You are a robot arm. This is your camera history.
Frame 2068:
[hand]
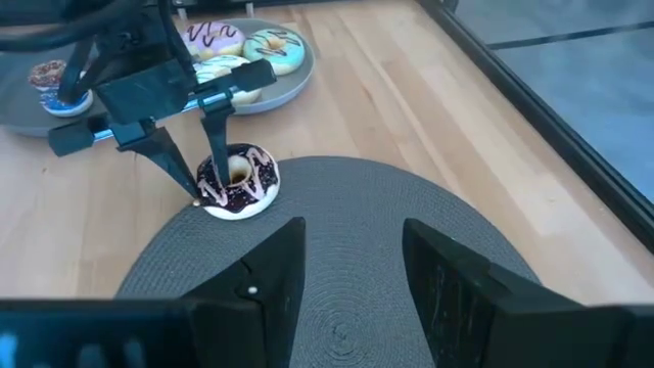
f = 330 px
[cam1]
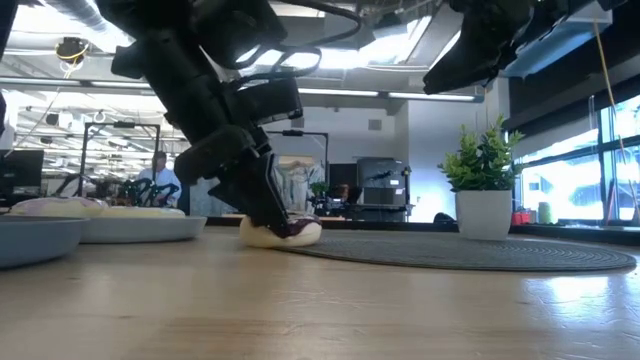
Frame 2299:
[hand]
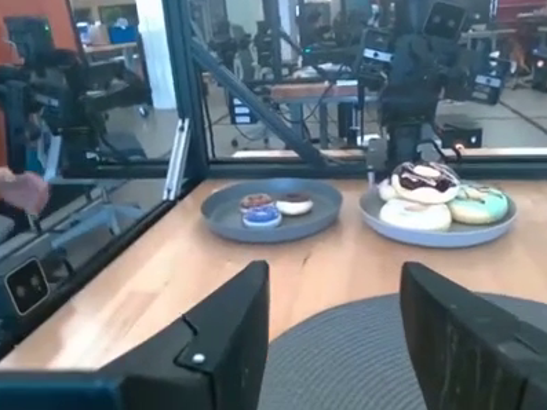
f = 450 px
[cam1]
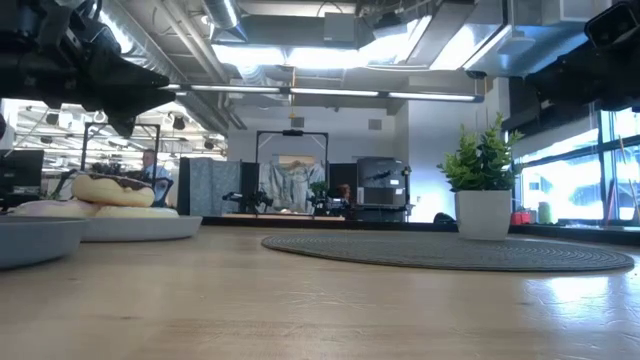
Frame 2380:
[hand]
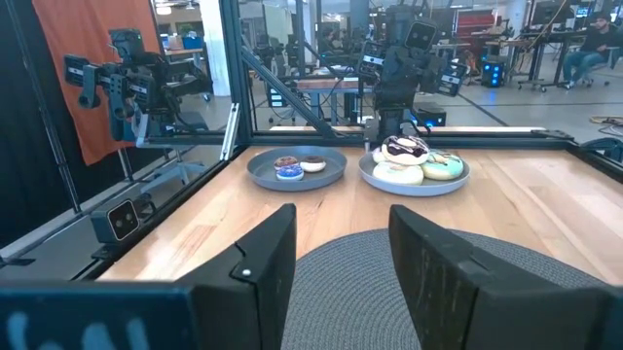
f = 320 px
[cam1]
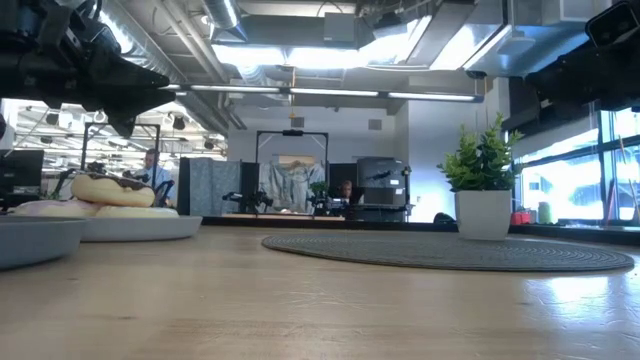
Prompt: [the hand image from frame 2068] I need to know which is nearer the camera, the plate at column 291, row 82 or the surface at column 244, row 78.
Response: The surface at column 244, row 78

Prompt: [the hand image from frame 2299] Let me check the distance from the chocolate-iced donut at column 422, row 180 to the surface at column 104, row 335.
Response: 380 millimetres

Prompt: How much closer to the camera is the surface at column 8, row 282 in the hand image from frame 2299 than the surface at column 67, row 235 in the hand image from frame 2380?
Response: 1679 millimetres

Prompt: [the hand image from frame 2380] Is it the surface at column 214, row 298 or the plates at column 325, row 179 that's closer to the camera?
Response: The surface at column 214, row 298

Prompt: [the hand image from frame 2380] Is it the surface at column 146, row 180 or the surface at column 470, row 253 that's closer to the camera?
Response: The surface at column 470, row 253

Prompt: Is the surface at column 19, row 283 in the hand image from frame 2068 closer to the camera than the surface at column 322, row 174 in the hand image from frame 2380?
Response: Yes

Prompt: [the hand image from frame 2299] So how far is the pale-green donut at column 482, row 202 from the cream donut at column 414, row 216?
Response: 94 millimetres

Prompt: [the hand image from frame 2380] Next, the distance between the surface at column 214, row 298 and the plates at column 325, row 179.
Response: 499 millimetres

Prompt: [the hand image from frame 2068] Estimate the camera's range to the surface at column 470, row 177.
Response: 365 millimetres

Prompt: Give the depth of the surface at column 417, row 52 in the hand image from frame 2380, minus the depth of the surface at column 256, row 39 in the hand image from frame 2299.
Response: -1968 millimetres

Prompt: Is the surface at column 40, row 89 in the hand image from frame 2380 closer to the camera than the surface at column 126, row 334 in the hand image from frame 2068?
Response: No

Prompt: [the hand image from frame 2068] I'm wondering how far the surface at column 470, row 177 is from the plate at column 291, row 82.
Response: 245 millimetres

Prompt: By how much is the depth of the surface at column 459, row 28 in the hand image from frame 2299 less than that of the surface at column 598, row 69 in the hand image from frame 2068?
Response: 1500 millimetres

